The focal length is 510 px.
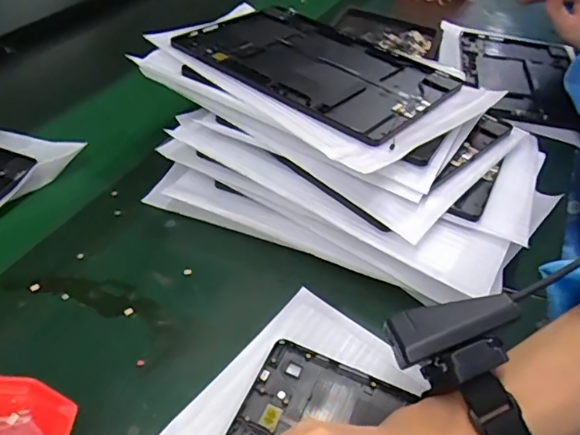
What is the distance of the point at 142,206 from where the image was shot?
1.471 feet

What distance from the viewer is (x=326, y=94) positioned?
1.429 feet

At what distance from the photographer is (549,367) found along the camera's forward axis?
0.928ft

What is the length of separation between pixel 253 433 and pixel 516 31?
0.726 metres

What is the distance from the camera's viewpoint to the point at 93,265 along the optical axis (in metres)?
0.396

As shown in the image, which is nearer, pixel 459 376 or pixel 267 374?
pixel 459 376

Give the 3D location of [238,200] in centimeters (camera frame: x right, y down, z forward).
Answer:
(-4.4, -1.5, 43.4)

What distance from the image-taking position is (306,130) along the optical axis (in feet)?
1.278

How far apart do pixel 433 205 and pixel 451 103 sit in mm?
123

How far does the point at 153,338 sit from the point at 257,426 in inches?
3.85

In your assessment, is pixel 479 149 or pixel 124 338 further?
pixel 479 149

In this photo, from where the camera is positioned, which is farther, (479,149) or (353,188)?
(479,149)

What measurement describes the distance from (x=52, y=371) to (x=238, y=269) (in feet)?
0.486

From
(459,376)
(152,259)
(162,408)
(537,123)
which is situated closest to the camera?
(459,376)

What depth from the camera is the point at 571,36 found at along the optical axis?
0.593 meters

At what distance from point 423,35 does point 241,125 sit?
41.6cm

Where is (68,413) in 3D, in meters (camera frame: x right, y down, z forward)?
(-0.117, 0.104, 0.271)

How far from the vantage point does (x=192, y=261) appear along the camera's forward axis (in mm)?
410

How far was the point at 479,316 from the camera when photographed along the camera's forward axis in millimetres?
283

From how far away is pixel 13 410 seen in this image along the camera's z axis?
264 millimetres

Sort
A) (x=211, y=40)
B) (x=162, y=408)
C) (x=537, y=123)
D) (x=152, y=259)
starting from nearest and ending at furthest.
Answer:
(x=162, y=408) < (x=152, y=259) < (x=211, y=40) < (x=537, y=123)

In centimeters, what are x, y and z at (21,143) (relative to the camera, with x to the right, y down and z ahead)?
(-25.7, -7.1, 48.8)

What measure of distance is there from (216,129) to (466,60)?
1.418ft
